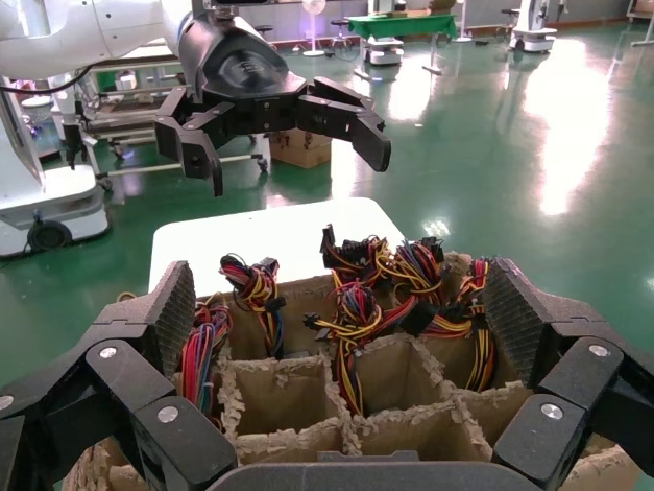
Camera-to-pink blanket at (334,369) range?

Not in frame.

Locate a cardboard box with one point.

(280,396)

